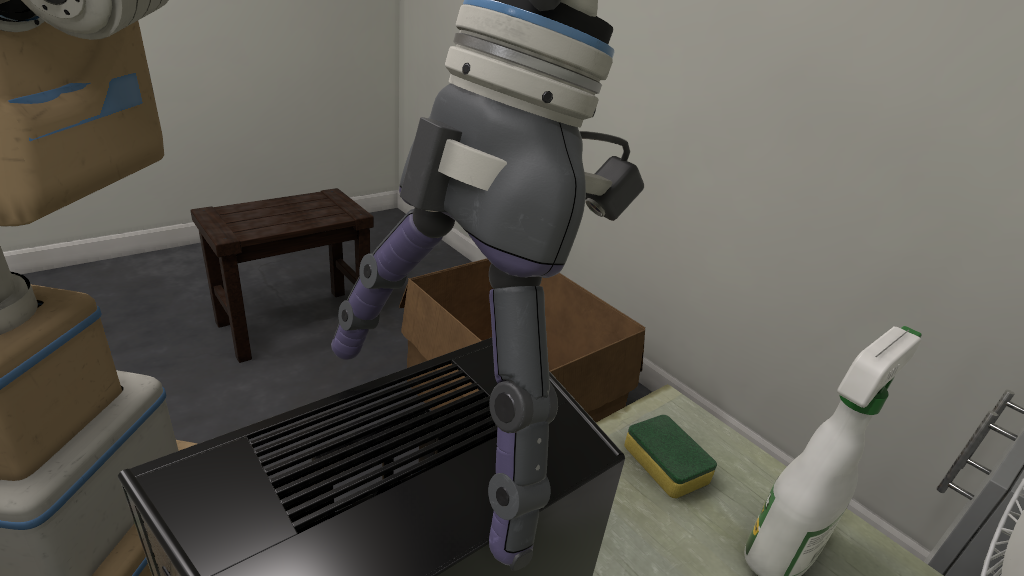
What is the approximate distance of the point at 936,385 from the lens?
4.367 ft

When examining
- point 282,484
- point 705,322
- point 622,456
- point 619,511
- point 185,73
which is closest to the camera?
point 282,484

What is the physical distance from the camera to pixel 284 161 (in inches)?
106.99

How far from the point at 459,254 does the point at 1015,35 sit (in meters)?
2.116

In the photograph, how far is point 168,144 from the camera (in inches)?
93.89

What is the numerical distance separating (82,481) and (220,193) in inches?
83.71

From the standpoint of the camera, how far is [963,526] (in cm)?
70.5

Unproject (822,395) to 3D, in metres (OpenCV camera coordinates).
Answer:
(0.841, 0.291, 1.552)

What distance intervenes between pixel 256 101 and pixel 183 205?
560 millimetres

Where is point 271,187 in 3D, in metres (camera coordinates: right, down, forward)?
(-1.147, -0.479, 2.734)

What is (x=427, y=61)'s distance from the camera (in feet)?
8.709

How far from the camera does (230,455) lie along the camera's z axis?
271mm

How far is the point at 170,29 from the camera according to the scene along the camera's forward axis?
2214 millimetres

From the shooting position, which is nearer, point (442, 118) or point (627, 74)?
point (442, 118)

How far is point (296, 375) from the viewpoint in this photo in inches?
75.02

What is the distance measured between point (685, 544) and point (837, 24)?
49.41 inches

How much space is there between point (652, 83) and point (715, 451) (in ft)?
4.298

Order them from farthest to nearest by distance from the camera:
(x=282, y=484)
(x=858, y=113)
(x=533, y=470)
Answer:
1. (x=858, y=113)
2. (x=282, y=484)
3. (x=533, y=470)

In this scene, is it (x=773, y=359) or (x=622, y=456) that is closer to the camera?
(x=622, y=456)

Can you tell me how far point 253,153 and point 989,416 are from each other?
2704mm

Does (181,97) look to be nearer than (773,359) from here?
No

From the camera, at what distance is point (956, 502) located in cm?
135.8

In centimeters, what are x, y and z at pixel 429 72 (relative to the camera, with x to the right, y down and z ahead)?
(-38.3, -100.1, 266.3)
